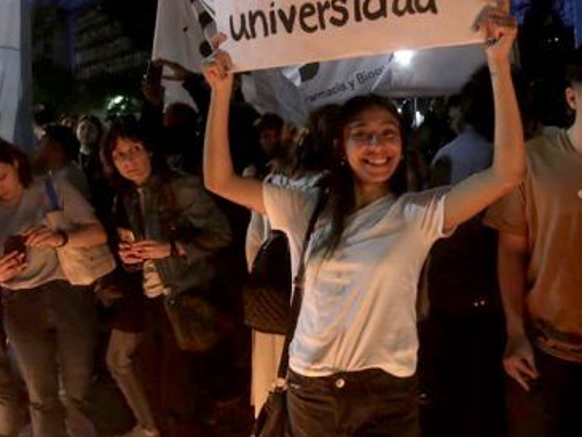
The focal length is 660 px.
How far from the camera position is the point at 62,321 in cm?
421

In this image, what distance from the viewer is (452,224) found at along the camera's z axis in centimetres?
240

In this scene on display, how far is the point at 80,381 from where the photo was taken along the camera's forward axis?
4270 mm

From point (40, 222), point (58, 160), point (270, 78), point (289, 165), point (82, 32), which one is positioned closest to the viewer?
point (289, 165)

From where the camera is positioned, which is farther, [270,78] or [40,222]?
[270,78]

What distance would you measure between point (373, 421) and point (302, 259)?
664 mm

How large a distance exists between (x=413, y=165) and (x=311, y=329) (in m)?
0.84

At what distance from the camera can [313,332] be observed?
2463 millimetres

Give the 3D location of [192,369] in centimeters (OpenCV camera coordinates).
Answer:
(-58, 90, 405)

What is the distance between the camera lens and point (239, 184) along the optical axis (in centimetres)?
273

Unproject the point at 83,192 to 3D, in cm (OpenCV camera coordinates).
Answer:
(-143, -19, 475)

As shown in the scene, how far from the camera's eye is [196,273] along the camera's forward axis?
3.91m

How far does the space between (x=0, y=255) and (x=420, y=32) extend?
9.73ft

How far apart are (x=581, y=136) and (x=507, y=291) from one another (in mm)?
762

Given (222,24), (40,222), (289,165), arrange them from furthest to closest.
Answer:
(40,222) → (289,165) → (222,24)

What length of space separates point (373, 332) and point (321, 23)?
119cm

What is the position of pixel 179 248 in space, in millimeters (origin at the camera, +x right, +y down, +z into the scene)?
(-628, 167, 3845)

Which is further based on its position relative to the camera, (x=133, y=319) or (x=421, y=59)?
(x=421, y=59)

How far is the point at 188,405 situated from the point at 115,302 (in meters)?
0.82

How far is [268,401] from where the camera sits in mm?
2709

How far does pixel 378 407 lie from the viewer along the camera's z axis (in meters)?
2.39

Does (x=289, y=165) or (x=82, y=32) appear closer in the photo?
(x=289, y=165)

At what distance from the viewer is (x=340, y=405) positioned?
7.86ft
